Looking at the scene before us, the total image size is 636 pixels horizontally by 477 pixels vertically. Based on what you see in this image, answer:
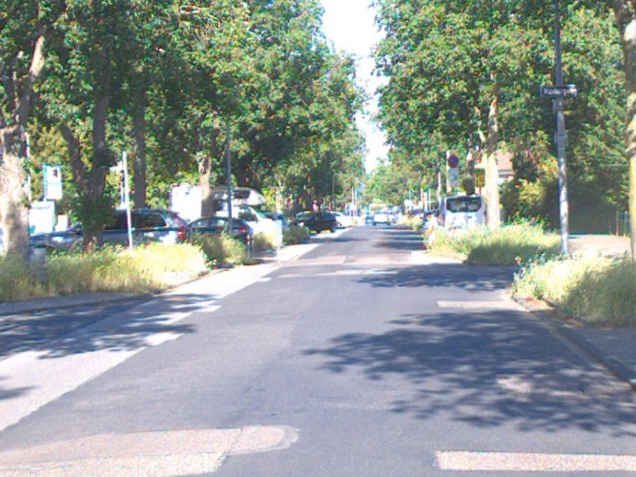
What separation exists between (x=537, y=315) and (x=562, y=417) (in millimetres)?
11143

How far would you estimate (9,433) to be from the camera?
37.9 feet

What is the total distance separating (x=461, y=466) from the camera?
31.0ft

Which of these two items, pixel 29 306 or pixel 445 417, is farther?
pixel 29 306

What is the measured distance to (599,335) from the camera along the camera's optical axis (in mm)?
18449

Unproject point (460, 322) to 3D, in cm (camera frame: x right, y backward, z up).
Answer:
(191, -2061, -108)

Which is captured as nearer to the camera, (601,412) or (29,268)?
(601,412)

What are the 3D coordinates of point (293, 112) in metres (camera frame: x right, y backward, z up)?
(-1.08, -67.28, 5.26)

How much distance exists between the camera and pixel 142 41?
35.7m

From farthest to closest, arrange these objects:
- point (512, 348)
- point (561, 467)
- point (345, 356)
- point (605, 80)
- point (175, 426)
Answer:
1. point (605, 80)
2. point (512, 348)
3. point (345, 356)
4. point (175, 426)
5. point (561, 467)

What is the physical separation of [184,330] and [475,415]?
32.4 feet

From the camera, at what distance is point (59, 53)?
116 feet

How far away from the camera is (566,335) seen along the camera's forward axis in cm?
1903

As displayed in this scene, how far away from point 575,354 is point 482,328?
340 centimetres

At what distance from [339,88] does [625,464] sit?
6146 centimetres

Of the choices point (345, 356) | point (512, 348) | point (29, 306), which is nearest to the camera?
point (345, 356)

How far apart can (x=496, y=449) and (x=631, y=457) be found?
917 millimetres

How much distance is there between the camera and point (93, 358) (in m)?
17.5

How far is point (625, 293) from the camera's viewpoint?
2017cm

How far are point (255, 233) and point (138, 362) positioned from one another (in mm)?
40641

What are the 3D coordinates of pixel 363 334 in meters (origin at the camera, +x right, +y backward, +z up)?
(0.57, -19.01, -1.13)

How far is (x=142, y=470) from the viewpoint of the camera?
9.49 m
